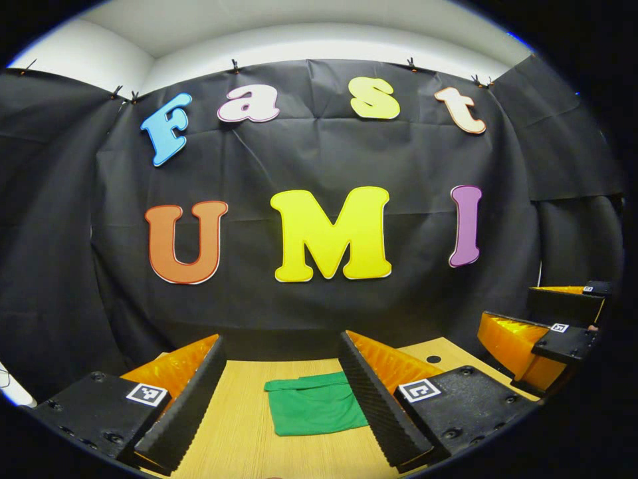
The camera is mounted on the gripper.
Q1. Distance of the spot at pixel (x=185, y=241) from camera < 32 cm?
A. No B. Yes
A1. A

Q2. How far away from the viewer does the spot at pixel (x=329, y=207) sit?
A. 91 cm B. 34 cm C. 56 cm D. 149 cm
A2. C

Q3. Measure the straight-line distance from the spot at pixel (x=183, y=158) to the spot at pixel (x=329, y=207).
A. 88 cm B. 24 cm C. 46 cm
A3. C

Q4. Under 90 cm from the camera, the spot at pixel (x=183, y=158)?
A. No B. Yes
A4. B

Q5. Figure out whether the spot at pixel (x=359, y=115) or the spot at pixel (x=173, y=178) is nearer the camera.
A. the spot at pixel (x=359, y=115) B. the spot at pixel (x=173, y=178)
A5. B

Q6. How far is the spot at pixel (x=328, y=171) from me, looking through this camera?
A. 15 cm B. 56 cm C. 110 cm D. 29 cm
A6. B

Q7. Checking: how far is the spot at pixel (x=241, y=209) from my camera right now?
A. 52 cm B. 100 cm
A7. A

